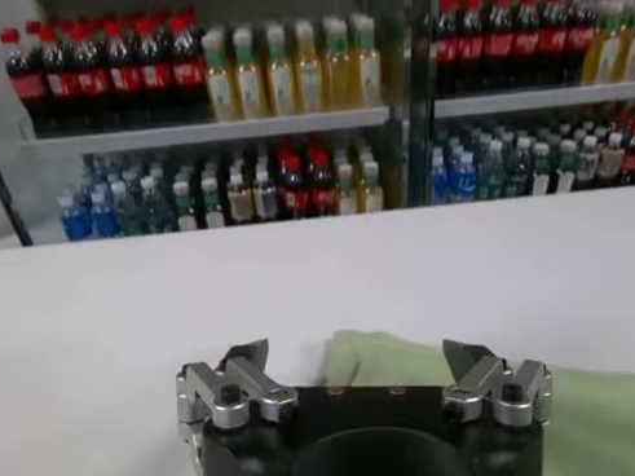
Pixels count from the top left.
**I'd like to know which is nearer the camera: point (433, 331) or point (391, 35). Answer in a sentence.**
The nearer one is point (433, 331).

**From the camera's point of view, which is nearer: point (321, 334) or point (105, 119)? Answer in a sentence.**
Point (321, 334) is nearer.

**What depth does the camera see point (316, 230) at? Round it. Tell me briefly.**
About 39 centimeters from the camera.

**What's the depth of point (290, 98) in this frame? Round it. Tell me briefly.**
About 105 centimeters.

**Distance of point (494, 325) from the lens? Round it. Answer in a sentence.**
Its depth is about 28 centimeters.

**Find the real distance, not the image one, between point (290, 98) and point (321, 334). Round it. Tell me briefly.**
Roughly 87 centimeters in a straight line.

